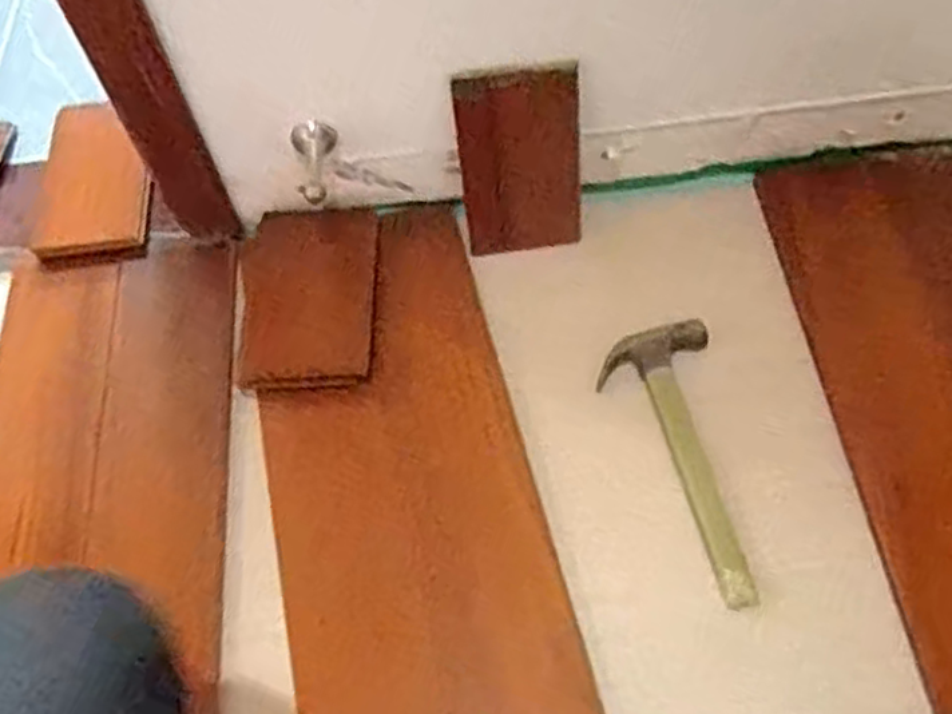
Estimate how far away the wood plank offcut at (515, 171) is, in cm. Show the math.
Edge pixels: (515, 68), (515, 250)
Actual size ≈ 19.5 cm
Apparent size = 250 - 68 = 182 px
Focal length ≈ 910 px
Distance from the camera = focal length * actual size / apparent size = 910 * 19.5 / 182 = 97.5 cm
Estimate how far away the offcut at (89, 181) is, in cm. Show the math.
Edge pixels: (90, 103), (89, 255)
Actual size ≈ 18.1 cm
Apparent size = sqrt((90 - 89)^2 + (255 - 103)^2) = 152 px
Distance from the camera = focal length * actual size / apparent size = 910 * 18.1 / 152 = 108.4 cm
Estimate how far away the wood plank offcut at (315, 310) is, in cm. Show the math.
Edge pixels: (305, 211), (304, 388)
Actual size ≈ 19.2 cm
Apparent size = sqrt((305 - 304)^2 + (388 - 211)^2) = 177 px
Distance from the camera = focal length * actual size / apparent size = 910 * 19.2 / 177 = 98.7 cm
